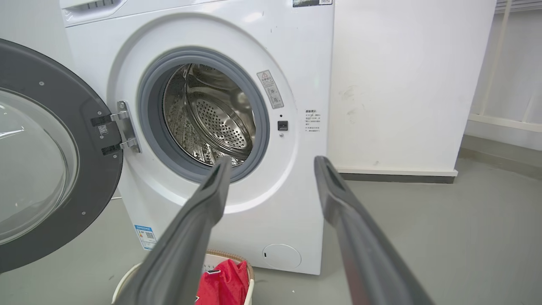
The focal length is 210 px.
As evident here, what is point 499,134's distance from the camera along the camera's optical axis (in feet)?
3.940

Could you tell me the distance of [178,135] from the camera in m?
0.684

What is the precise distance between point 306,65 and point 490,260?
852mm

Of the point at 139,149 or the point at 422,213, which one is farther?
the point at 422,213

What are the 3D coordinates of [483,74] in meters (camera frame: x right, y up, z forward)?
(1.208, 0.428, 1.123)

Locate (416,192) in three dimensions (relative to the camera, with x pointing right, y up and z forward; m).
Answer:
(0.701, -0.201, 0.983)

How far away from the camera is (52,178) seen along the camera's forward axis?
1.428ft

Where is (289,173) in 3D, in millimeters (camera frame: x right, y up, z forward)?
(48, -53, 490)

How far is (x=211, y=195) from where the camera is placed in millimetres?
88

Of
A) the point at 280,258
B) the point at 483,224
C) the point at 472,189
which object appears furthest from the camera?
the point at 472,189

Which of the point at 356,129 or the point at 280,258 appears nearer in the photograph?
the point at 280,258

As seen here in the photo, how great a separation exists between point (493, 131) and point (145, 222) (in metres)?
1.877

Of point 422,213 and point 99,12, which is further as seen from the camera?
point 422,213

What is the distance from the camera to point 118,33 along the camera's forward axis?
0.443m

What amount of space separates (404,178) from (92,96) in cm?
127.7

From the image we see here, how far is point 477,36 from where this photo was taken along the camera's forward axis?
2.501ft

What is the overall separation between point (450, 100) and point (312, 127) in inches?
32.88

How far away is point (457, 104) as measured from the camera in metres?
0.876

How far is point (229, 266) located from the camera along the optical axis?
530mm

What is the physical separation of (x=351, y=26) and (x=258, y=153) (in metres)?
0.711

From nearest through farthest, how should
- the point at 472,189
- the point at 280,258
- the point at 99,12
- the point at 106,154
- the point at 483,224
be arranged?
the point at 99,12, the point at 106,154, the point at 280,258, the point at 483,224, the point at 472,189

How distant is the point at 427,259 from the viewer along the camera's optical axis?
26.01 inches

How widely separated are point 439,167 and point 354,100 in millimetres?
547
